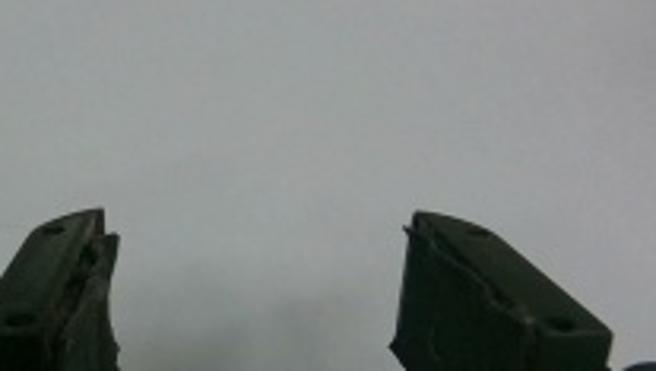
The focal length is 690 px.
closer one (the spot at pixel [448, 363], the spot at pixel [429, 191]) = The spot at pixel [448, 363].
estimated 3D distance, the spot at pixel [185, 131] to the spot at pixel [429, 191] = 0.07 metres.
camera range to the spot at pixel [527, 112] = 0.21 metres.
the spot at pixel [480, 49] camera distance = 0.23 metres.
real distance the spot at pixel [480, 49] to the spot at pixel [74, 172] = 0.13 metres.
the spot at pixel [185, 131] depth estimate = 0.18 metres.
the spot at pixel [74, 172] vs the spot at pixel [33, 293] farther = The spot at pixel [74, 172].
